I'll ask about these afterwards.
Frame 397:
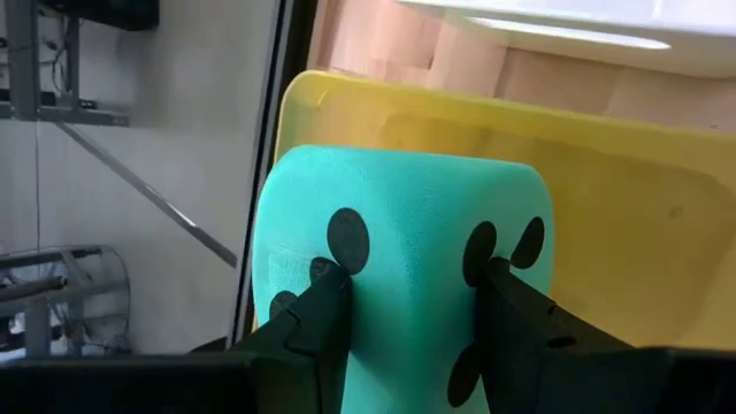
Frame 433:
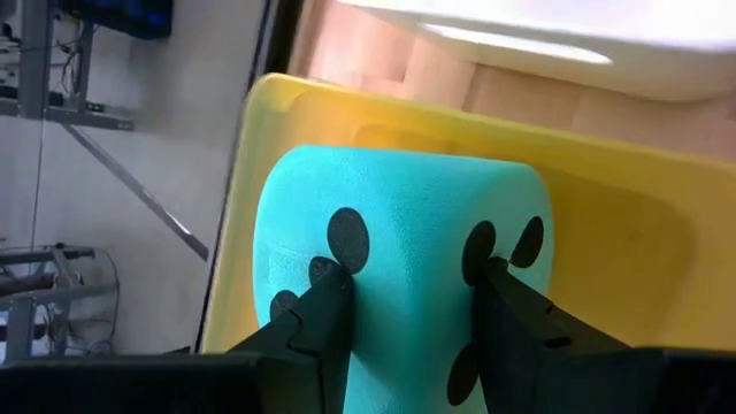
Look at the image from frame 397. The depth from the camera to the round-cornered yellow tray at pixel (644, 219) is 15cm.
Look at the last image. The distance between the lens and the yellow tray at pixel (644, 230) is 14cm.
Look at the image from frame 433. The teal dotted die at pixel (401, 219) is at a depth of 8cm.
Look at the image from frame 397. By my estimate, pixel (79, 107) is 223cm from the camera.
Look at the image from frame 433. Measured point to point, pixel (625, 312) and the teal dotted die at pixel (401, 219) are 11cm apart.
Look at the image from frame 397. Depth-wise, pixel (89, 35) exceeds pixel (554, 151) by 231cm.
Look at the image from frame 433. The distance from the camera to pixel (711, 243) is 13cm.
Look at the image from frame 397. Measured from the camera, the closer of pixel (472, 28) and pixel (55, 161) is pixel (472, 28).
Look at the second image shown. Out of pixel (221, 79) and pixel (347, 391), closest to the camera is pixel (347, 391).
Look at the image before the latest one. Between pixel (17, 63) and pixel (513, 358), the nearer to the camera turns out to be pixel (513, 358).
